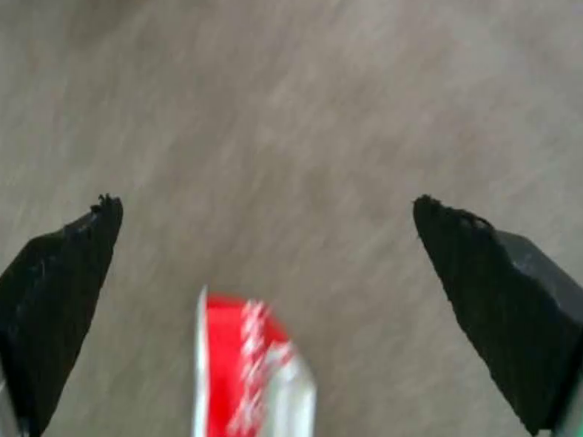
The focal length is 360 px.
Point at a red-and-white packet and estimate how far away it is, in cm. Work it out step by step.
Position in the image: (256, 390)
Edges: (196, 366), (309, 370)
Apparent span = √((309 − 196)² + (370 − 366)²) = 113 px
True span ≈ 9.6 cm
Distance = focal length × true span / apparent span = 360 × 9.6 / 113 = 30.6 cm
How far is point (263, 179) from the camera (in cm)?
36.5
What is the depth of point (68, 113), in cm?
36.3
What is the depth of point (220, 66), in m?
0.402
